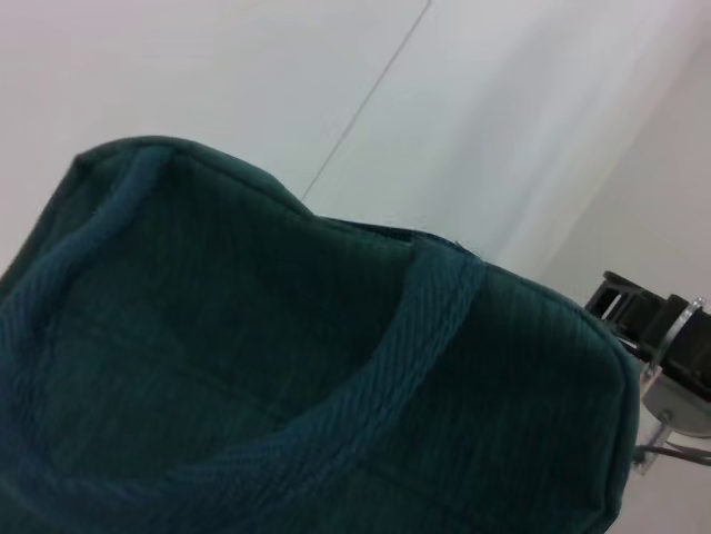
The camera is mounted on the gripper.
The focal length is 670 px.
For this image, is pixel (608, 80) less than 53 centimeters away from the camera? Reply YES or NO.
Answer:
NO
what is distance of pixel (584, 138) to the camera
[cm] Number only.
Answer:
122.3
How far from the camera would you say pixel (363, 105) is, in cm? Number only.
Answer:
66.2
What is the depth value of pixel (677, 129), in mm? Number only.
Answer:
1480
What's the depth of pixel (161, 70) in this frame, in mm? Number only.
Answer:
463
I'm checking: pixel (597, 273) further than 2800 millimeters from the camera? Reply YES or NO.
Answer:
NO
